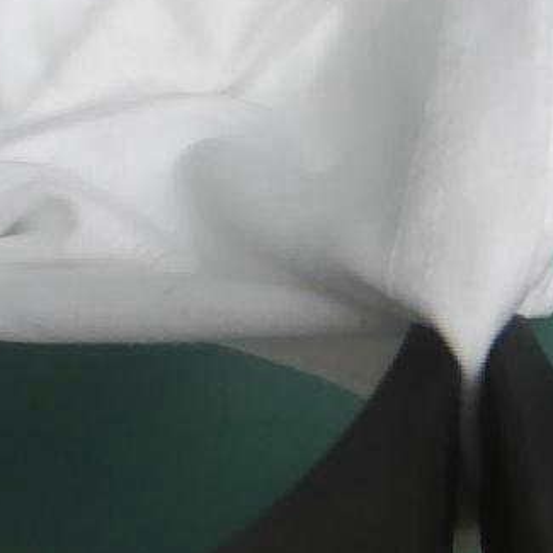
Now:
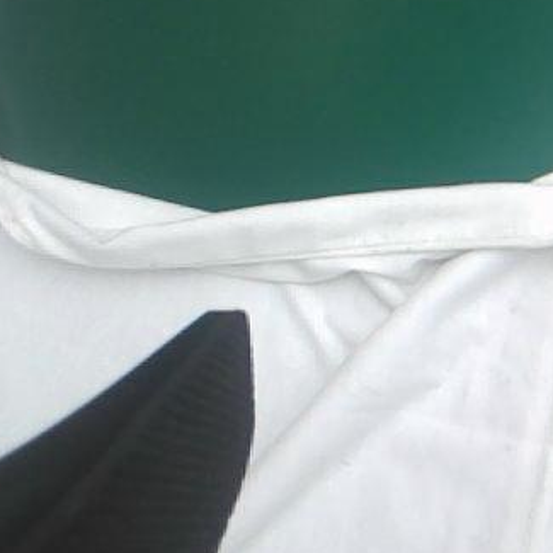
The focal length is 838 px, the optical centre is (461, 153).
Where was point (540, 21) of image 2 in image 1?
out of view
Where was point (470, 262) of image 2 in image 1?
out of view
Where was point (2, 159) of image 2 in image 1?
out of view
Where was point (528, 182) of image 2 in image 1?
out of view
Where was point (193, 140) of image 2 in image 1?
out of view
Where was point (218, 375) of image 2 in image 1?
on the gripper
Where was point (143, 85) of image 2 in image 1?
out of view
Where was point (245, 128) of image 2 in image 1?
out of view
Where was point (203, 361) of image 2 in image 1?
on the gripper
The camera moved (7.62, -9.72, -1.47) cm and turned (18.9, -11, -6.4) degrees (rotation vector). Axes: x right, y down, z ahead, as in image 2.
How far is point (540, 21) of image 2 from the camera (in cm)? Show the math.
In image 1: out of view, so can't triangulate
Estimated depth ~ 40.6 cm
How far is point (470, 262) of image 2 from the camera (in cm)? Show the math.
In image 1: out of view, so can't triangulate
Estimated depth ~ 35.4 cm
